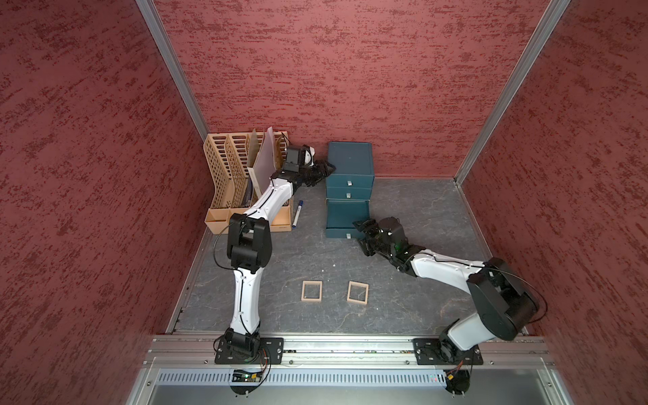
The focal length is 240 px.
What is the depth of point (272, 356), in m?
0.744
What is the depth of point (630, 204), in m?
0.553
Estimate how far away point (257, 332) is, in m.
0.678
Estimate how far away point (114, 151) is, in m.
0.629
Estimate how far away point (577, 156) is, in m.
0.675
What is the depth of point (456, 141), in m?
1.103
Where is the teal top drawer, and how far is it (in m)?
(363, 181), 0.962 m
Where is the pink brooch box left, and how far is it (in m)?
(311, 290), 0.880 m
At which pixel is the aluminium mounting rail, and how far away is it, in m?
(302, 353), 0.768 m
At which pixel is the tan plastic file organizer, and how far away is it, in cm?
(227, 153), 99.1 cm
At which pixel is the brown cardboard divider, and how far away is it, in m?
(252, 139), 0.995 m
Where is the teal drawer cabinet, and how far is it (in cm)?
(352, 178), 96.3 cm
